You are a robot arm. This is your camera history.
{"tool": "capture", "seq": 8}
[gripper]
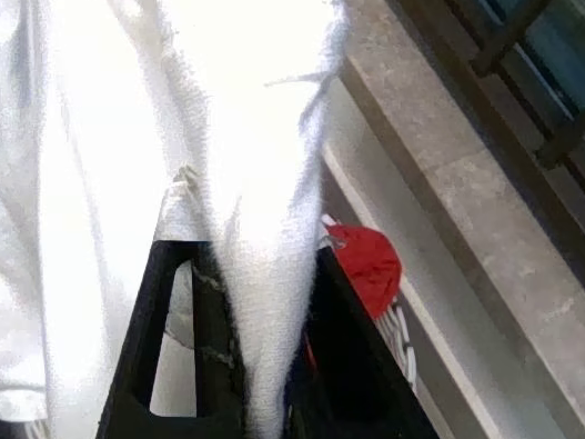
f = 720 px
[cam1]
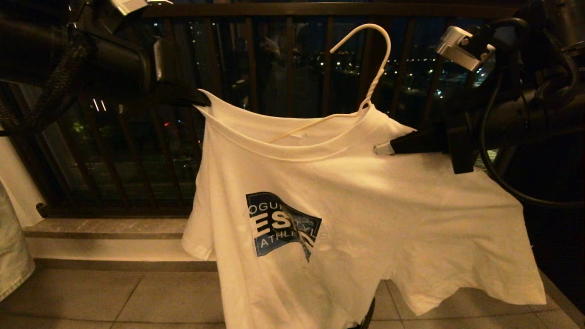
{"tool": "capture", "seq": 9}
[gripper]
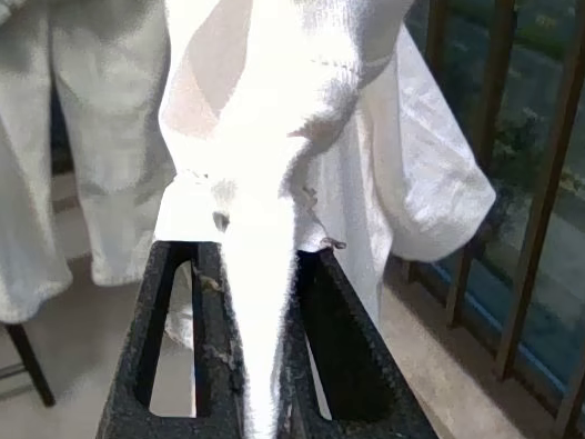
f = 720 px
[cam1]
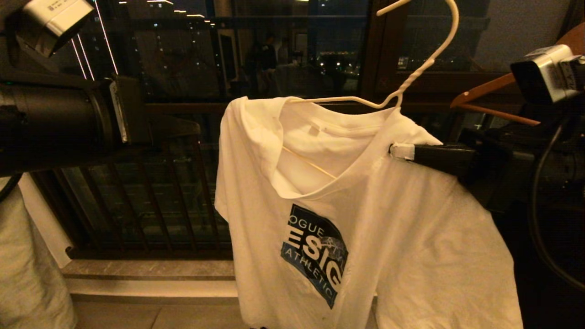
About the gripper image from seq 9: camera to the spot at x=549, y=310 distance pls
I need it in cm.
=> 113.5
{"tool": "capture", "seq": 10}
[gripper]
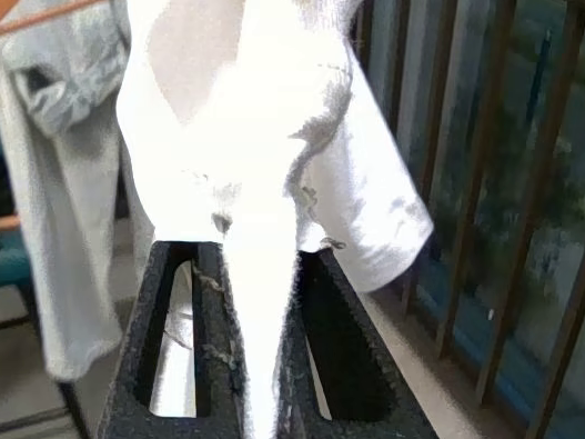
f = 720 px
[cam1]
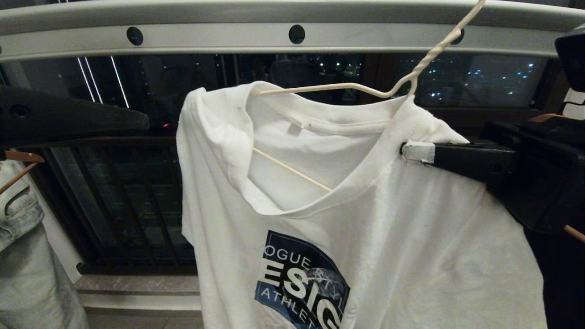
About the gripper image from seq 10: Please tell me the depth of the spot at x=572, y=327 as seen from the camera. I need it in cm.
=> 114.9
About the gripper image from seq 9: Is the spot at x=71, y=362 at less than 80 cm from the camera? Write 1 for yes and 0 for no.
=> 0
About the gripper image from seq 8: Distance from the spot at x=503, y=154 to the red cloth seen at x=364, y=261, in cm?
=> 29.0
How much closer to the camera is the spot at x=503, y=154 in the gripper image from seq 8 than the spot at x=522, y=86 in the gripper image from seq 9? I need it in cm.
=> 17.7
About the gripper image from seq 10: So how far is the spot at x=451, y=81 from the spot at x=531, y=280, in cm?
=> 35.5
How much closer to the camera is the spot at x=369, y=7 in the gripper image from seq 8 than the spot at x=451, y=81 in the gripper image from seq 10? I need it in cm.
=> 35.1
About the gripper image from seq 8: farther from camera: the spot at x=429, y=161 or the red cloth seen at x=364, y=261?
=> spot at x=429, y=161
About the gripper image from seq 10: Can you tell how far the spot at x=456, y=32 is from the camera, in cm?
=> 123.1
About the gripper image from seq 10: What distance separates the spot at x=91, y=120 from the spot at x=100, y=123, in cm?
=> 1.5
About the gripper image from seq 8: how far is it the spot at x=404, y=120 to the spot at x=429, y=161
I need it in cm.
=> 5.7
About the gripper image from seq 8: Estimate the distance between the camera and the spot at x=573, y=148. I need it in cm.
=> 79.6
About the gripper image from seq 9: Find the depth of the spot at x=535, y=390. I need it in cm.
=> 119.4
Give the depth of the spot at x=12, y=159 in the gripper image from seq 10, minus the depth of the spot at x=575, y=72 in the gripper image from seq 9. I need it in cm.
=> 15.6
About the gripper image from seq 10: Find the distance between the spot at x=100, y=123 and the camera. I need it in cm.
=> 108.2
